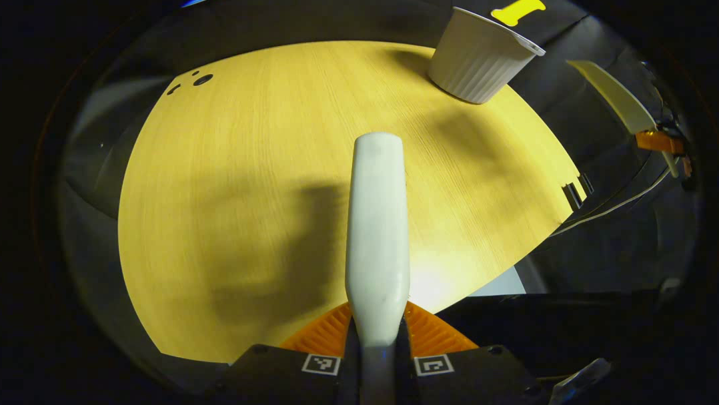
| distance between the broom near (379, 229) and the spot at pixel (366, 352) | 0.080 m |
| depth of the broom near (379, 229) | 0.115 m |
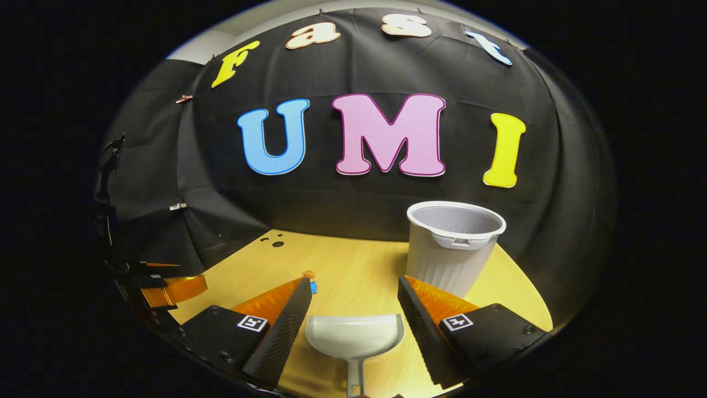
| distance between the white ribbed garbage bin near (454, 246) and the white dustpan near (355, 334) | 0.276 m |
| depth of the spot at pixel (419, 307) | 0.088 m |
